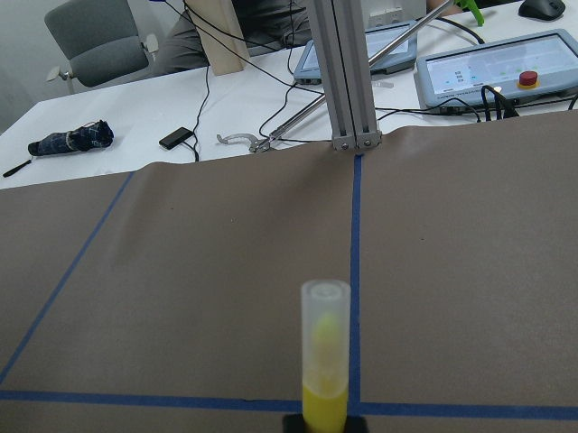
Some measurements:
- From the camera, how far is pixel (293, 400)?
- Approximately 36.9 centimetres
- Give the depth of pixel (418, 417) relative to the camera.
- Approximately 33.3 centimetres
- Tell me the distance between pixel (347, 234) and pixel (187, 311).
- Approximately 20.6 centimetres
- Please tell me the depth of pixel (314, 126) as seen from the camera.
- Approximately 89.4 centimetres
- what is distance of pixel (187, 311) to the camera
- Approximately 47.6 centimetres
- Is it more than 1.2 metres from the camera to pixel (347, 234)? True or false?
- False
